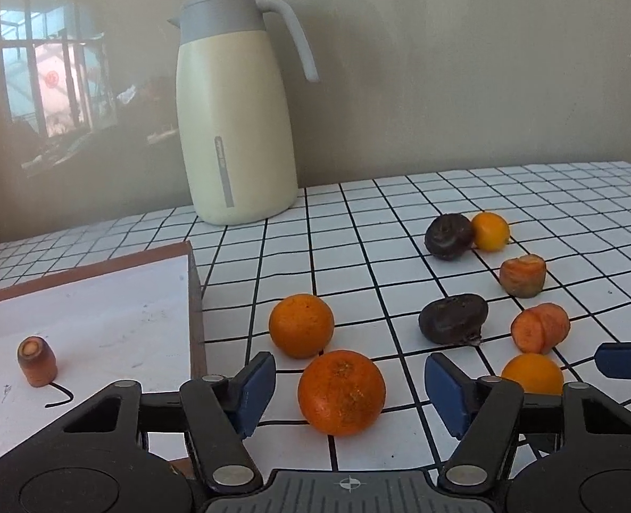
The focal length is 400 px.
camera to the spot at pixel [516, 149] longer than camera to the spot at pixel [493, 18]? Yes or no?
yes
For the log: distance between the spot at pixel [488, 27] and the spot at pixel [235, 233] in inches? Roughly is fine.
About 18 in, straight-line.
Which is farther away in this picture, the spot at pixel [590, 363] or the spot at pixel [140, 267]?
The spot at pixel [140, 267] is the more distant one.
